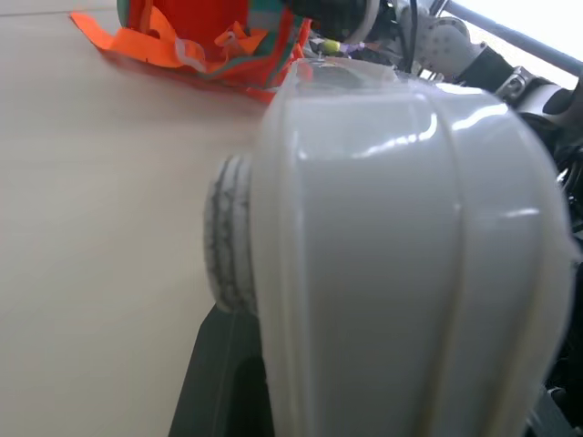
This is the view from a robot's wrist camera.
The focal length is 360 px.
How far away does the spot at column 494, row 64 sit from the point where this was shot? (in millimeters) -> about 346mm
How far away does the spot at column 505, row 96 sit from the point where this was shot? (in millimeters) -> about 342mm
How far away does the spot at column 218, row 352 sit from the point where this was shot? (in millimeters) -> about 61mm
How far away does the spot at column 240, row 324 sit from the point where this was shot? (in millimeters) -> about 64mm
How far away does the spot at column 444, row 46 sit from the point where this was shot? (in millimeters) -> about 345mm
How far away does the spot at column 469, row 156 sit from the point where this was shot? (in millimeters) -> about 59mm
